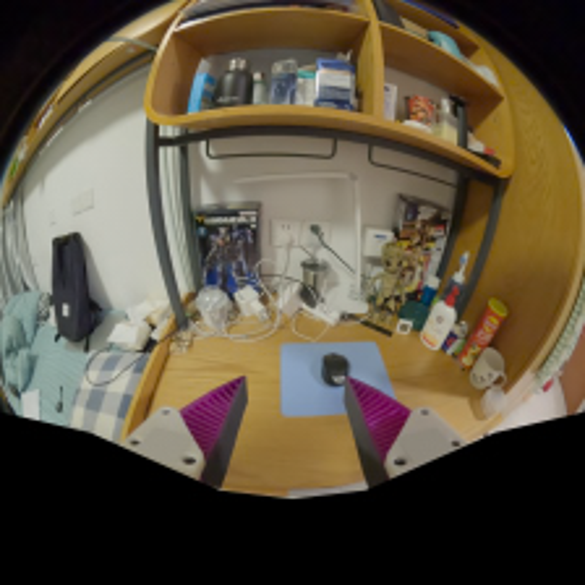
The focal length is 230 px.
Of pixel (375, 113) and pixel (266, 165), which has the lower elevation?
It's pixel (266, 165).
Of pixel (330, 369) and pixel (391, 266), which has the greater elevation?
Pixel (391, 266) is higher.
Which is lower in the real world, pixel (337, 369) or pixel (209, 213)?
Pixel (337, 369) is lower.
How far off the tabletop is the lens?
The camera is at 46.3 cm.
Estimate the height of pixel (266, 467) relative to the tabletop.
It's 0.0 cm up.
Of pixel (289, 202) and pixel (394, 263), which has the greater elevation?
Pixel (289, 202) is higher.
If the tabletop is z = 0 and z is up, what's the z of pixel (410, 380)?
Its height is 0.0 cm.
